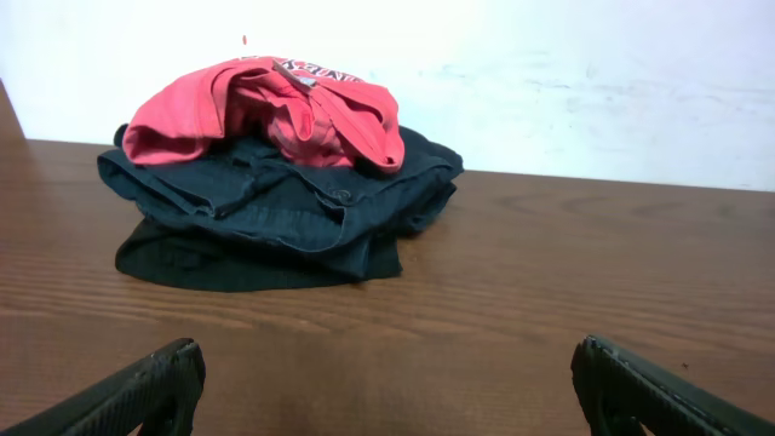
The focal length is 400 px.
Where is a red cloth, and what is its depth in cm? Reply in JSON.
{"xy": [327, 114], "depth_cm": 31.7}
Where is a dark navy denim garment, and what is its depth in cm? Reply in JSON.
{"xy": [310, 211], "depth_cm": 31.2}
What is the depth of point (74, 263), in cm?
36.5
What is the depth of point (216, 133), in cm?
31.7
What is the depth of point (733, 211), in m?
0.58
